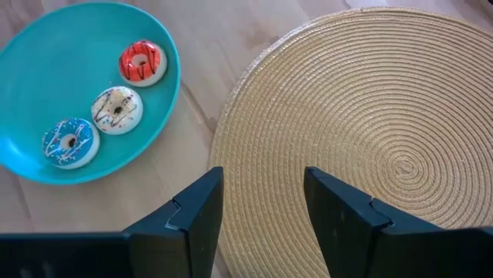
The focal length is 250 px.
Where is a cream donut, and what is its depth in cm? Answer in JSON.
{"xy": [117, 108], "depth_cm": 24.0}
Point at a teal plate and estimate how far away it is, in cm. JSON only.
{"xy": [58, 59], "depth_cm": 27.5}
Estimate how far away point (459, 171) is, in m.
0.228
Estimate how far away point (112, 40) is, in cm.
27.9
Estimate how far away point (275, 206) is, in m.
0.226
